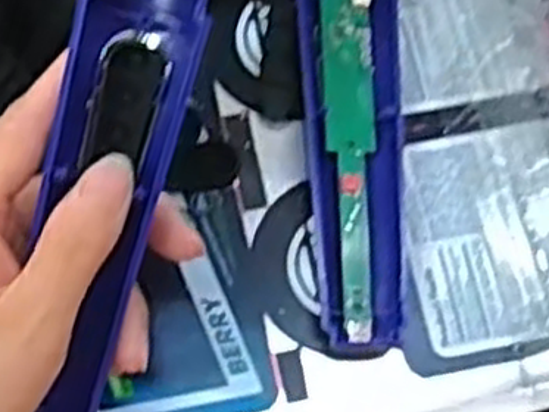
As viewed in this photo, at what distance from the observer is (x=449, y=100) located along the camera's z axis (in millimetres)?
411

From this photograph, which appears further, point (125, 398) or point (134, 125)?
point (125, 398)

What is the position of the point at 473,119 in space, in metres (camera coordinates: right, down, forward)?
(0.077, -0.034, 0.408)

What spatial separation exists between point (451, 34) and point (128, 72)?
0.504 ft

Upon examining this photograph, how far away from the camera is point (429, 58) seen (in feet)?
1.388

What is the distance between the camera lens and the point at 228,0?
0.421 m

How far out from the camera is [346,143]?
0.399 meters

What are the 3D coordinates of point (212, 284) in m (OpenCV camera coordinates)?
(-0.024, 0.030, 0.396)

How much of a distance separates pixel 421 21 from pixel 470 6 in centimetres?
2.0

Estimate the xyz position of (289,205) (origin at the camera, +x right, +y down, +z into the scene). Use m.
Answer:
(0.006, 0.000, 0.405)

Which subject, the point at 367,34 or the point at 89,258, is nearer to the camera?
the point at 89,258

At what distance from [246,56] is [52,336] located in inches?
6.29

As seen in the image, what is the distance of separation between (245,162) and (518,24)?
0.396 ft

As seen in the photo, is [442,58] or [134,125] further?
[442,58]

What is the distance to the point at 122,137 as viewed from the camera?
0.330 metres

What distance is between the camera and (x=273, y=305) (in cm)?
39.6

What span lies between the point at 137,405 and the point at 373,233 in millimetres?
109

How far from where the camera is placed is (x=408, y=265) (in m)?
0.402

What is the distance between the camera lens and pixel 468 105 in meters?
0.407

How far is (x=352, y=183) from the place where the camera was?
39.6 centimetres

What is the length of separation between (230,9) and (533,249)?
0.153 m

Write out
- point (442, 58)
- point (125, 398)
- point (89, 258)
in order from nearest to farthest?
point (89, 258)
point (125, 398)
point (442, 58)

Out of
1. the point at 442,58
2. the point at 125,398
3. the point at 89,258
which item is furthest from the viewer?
the point at 442,58
